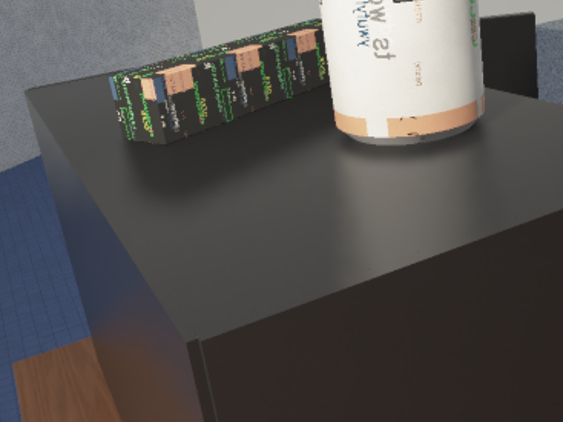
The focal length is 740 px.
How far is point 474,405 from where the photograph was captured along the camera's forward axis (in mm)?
263

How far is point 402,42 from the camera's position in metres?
0.328

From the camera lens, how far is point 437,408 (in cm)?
25.6

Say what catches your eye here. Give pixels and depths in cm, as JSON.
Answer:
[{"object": "box", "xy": [218, 83], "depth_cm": 43.5}, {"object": "jar", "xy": [399, 3], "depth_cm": 32.1}]

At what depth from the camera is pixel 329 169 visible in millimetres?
335

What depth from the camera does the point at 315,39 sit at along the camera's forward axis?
0.488 meters

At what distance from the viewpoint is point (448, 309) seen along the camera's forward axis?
0.246 meters

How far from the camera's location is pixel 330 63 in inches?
14.22
